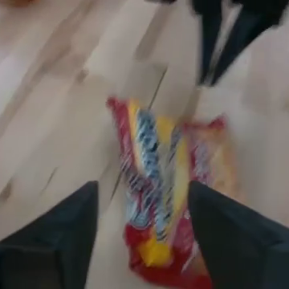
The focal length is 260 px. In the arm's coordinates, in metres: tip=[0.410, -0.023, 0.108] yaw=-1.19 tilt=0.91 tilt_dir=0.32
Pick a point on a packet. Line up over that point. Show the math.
Packet: pixel (162, 189)
Where the gripper would land: (125, 238)
Offset right in the picture ≈ 0.024 m
Offset up in the picture ≈ 0.030 m
Picture right, in the arm's axes = (cos(yaw), sin(yaw)) = (cos(-1.19), sin(-1.19)) = (0.372, -0.928)
Picture up, in the arm's axes = (-sin(yaw), cos(yaw)) = (0.928, 0.372)
Move = offset right × picture right + offset up × picture up = 0.024 × (0.372, -0.928) + 0.030 × (0.928, 0.372) = (0.037, -0.011) m
Target = tip + move = (0.410, -0.023) + (0.037, -0.011) = (0.447, -0.034) m
Distance to move = √(0.037² + (-0.011)²) = 0.039 m
Already lined up (within 0.02 m)? 0.039 ≥ 0.02, so no
